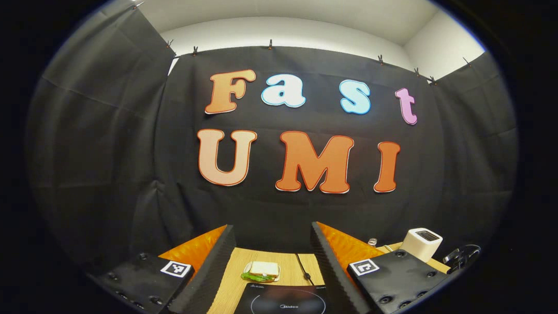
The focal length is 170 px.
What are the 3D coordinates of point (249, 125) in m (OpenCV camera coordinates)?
(-0.129, -0.159, 0.703)

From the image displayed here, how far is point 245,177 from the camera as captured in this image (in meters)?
0.689

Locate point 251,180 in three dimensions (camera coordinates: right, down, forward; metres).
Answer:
(-0.118, 0.117, 0.687)

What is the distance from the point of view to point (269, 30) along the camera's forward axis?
0.908 m

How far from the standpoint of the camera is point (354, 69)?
72.2 centimetres

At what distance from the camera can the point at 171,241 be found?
60.6cm

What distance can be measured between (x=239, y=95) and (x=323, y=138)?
461mm

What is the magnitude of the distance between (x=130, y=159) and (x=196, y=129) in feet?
1.220

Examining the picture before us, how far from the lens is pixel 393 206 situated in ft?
2.054

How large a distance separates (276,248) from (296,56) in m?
1.146

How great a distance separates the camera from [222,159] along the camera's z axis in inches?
27.46

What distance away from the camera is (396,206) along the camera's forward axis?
2.051ft

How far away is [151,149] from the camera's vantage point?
24.89 inches

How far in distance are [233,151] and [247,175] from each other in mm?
134

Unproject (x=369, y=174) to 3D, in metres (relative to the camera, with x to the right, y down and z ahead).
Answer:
(0.408, 0.093, 0.649)

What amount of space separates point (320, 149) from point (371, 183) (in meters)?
0.304

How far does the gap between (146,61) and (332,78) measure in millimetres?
1030

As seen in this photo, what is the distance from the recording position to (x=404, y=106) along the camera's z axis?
65.8 cm
